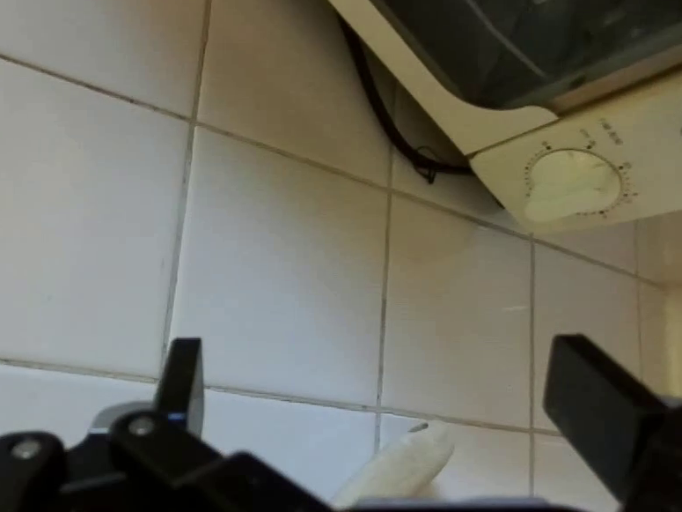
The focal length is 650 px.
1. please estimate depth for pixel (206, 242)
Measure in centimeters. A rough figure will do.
26 centimeters
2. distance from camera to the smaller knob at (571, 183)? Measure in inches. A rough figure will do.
12 inches
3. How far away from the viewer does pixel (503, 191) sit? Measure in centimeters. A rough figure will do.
34 centimeters
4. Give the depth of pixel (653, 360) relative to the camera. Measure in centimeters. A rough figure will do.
46 centimeters
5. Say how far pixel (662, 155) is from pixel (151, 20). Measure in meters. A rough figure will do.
0.22 meters
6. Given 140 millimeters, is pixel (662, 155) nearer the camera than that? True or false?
false
